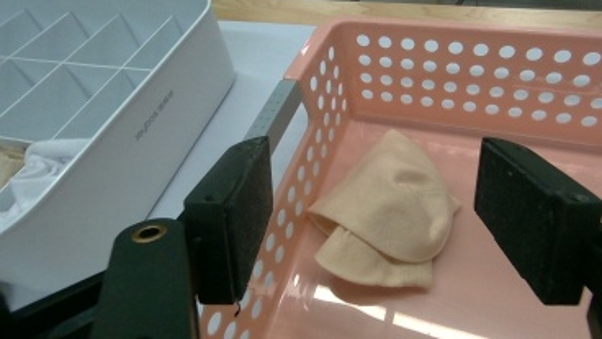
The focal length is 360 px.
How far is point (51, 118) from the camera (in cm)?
28.9
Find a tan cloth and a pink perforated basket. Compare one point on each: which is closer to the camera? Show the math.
Tan cloth: at (383, 213), depth ≈ 19.2 cm
Pink perforated basket: at (581, 94), depth ≈ 21.9 cm
Comparison: 19.2 < 21.9
Answer: tan cloth
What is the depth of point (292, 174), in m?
0.202
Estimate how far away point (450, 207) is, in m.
0.211
